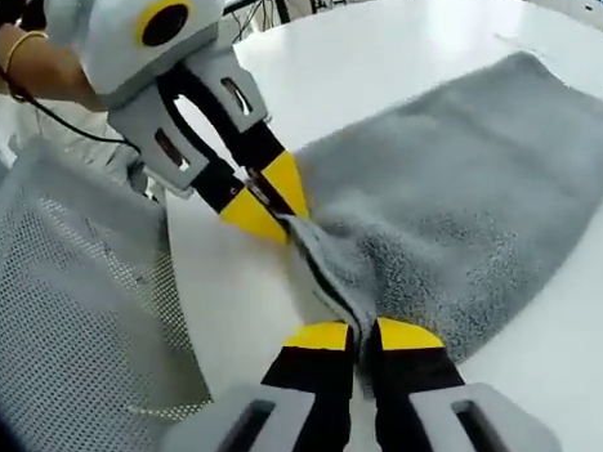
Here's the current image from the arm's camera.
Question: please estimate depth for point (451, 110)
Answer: ~192 mm.

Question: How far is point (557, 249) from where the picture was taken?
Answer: ~110 mm.

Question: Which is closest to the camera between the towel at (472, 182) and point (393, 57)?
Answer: The towel at (472, 182).

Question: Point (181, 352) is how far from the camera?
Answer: ~165 mm.

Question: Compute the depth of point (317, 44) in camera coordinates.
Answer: ~402 mm.

